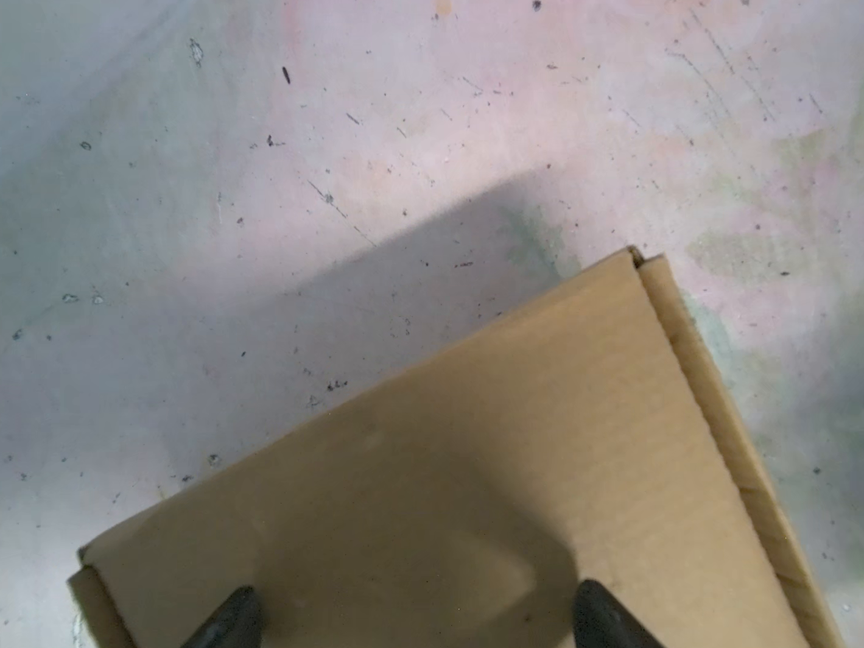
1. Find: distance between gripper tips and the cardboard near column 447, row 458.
1.3 inches
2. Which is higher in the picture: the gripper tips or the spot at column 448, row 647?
the gripper tips
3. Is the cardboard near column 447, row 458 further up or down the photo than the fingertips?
up
